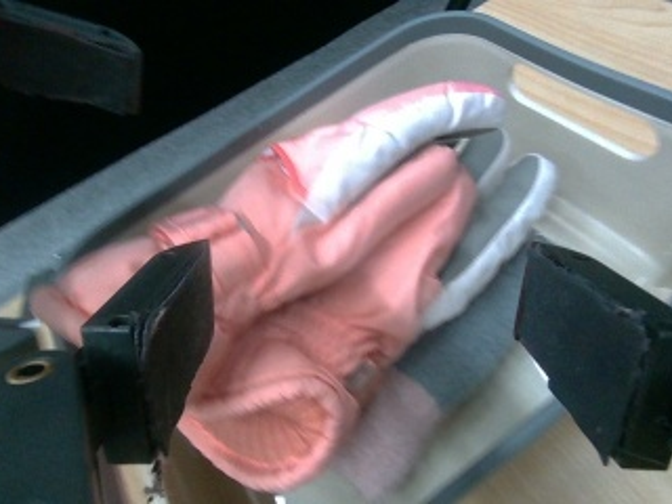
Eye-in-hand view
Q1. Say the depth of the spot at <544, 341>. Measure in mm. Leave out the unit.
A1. 90

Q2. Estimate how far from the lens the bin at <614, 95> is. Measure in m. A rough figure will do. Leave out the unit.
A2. 0.20

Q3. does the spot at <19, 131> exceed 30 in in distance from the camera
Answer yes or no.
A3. yes

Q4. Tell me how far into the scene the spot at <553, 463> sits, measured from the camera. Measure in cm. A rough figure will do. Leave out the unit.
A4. 20

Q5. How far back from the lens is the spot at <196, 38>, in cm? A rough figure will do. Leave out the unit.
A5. 120

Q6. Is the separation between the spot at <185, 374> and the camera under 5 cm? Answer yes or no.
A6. no

